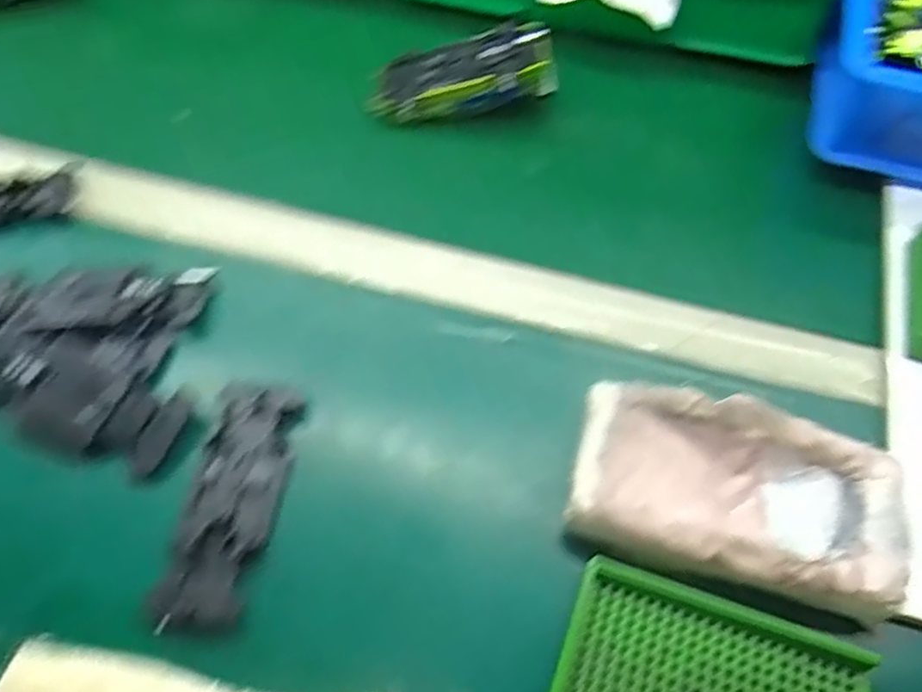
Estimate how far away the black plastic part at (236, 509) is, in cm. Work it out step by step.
Opposite edges: (275, 385), (187, 632)
True span ~ 13.5 cm
Span in pixels = sqrt((275 - 187)**2 + (632 - 385)**2) = 262 px
Focal length ~ 690 px
Depth = focal length * true span / span in pixels = 690 * 13.5 / 262 = 35.6 cm
